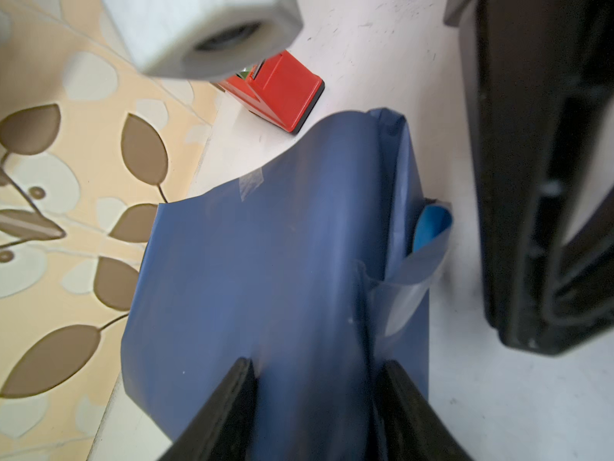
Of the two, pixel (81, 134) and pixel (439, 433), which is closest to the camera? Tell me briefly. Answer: Pixel (439, 433), by the look of it.
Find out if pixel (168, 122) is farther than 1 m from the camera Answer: no
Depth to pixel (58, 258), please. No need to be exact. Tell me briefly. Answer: It's about 0.41 m away.
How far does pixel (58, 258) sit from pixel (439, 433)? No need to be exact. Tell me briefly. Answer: That's roughly 0.53 m.
